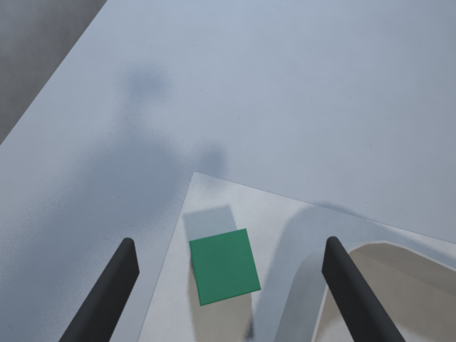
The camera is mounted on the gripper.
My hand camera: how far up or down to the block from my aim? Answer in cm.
The block is 7.7 centimetres down.

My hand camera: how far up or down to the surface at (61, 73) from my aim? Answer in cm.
The surface at (61, 73) is 6.9 centimetres up.

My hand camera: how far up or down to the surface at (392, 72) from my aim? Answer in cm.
The surface at (392, 72) is 7.0 centimetres up.

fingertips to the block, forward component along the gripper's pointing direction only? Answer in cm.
About 7.6 centimetres.

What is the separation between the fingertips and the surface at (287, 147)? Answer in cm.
I estimate 22.4 centimetres.

